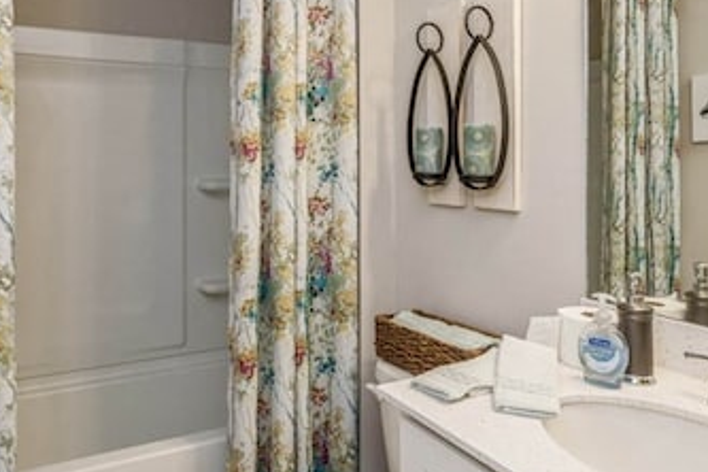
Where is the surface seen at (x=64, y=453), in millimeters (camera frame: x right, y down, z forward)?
(-1173, 867, 2472)

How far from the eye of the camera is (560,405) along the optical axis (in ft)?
3.88

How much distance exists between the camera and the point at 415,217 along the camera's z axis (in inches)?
80.4

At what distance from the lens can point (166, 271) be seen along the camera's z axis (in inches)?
105

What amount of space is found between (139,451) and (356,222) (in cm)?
96

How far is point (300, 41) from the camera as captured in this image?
72.3 inches

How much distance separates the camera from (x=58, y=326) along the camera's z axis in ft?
8.06

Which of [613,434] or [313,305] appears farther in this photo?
[313,305]

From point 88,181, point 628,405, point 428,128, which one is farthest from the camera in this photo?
point 88,181

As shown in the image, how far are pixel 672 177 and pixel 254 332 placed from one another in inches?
46.9

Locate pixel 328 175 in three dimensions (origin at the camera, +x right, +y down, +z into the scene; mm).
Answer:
(-91, -207, 2004)

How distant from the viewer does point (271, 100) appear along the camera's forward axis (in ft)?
6.05

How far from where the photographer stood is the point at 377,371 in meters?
1.99

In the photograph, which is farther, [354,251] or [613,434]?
[354,251]

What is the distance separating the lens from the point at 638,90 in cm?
134

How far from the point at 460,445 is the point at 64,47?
6.93 ft

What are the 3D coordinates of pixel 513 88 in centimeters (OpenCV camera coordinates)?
(42, -40, 163)

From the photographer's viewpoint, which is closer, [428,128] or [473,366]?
[473,366]

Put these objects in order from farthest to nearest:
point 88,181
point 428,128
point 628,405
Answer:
point 88,181 → point 428,128 → point 628,405

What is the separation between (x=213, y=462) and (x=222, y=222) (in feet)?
3.65

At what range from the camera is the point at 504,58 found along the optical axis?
1628mm

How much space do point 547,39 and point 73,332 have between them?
6.94 ft

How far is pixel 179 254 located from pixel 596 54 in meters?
1.92
